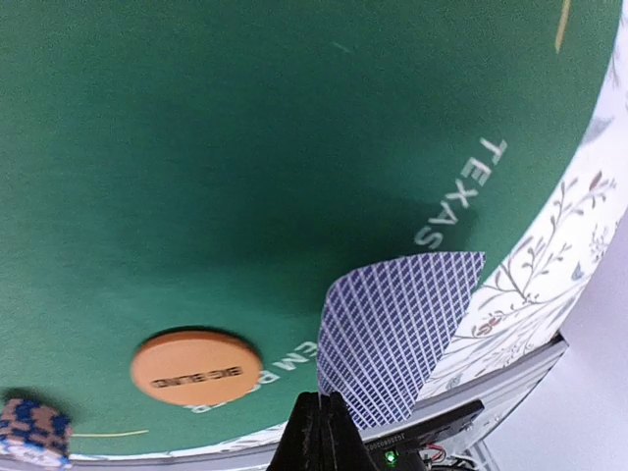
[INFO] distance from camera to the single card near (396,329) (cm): 8.1
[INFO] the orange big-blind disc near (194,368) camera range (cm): 10.8
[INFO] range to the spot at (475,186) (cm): 9.7
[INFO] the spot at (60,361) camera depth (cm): 9.4
